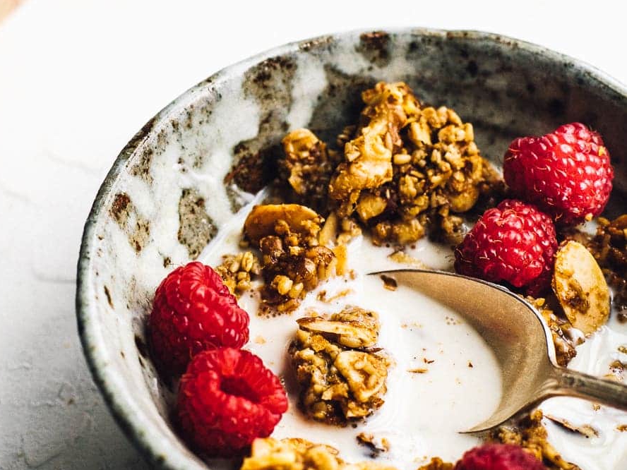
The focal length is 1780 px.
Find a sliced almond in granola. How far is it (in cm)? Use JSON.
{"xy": [580, 287], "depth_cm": 35.8}
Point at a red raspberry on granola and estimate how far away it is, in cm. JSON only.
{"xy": [193, 317], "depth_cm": 34.4}
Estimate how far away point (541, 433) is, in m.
0.340
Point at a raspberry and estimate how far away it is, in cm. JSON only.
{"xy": [561, 172], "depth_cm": 36.0}
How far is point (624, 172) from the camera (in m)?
0.376
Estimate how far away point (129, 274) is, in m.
0.358
